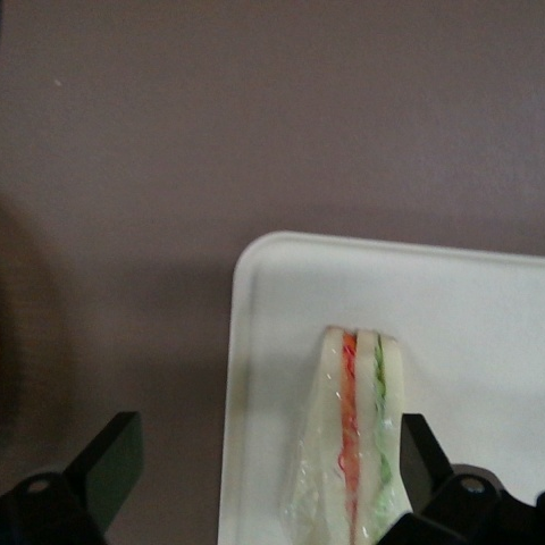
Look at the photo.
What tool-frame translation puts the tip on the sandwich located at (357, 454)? right: 44 millimetres, then down: 75 millimetres, then forward: 99 millimetres
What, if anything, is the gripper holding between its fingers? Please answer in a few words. Nothing; the gripper is open.
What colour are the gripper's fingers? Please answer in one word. Black
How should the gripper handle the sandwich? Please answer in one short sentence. It should grip the sandwich gently to avoid crushing it.
